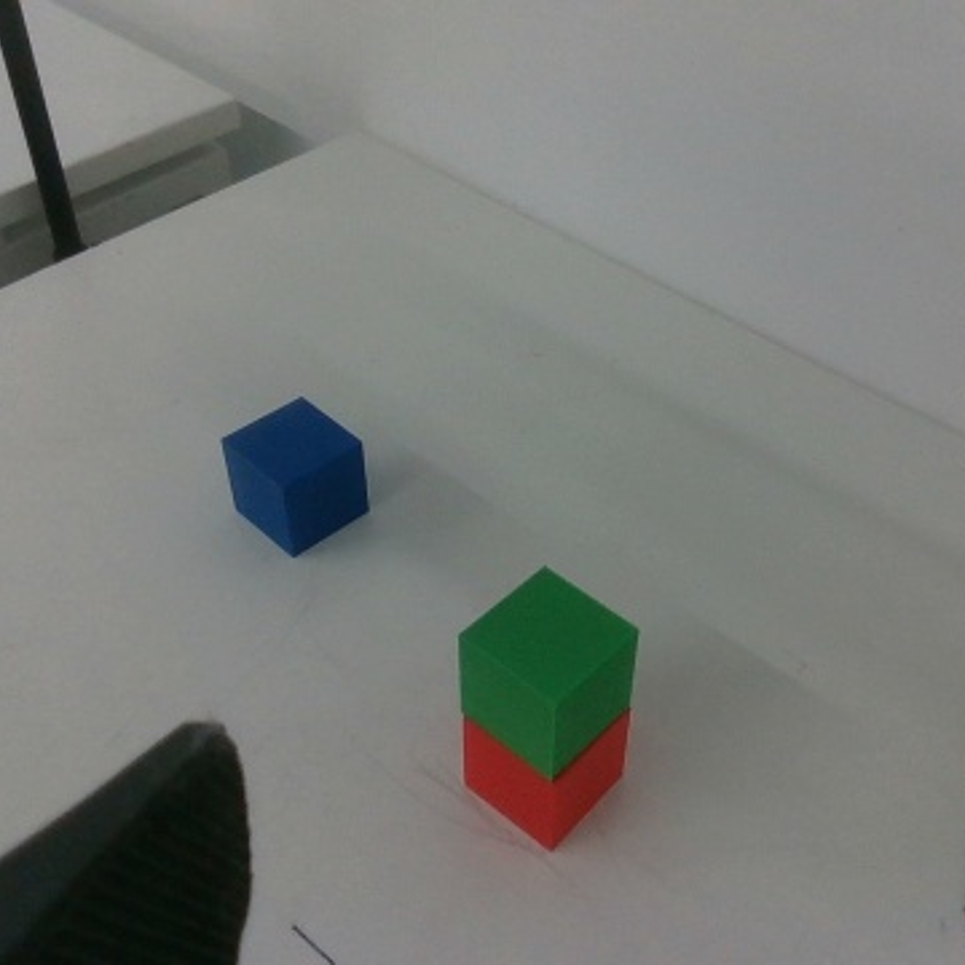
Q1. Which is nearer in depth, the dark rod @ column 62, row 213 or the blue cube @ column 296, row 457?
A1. I'd say the blue cube.

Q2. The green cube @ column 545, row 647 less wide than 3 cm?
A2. no

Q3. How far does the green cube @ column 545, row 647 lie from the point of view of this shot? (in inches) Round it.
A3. The camera is 18 in from the green cube @ column 545, row 647.

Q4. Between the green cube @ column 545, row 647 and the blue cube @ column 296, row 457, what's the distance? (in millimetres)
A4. My estimate is 199 mm.

